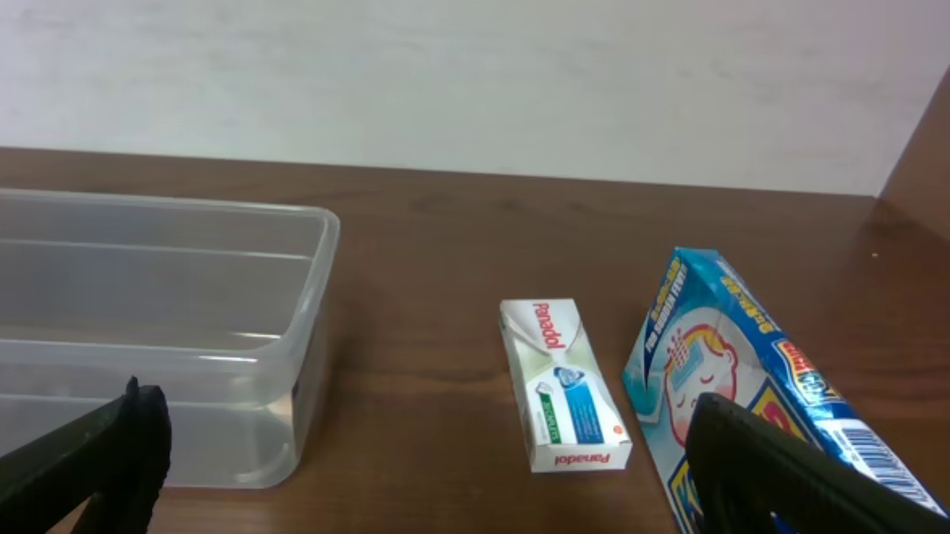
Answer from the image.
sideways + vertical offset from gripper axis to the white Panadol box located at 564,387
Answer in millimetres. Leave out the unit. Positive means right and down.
[+76, +127]
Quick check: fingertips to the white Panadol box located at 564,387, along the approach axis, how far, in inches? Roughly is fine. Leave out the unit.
6
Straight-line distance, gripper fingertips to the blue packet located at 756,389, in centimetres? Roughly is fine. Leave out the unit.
19
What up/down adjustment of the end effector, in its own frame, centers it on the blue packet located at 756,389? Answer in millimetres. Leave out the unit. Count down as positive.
+78
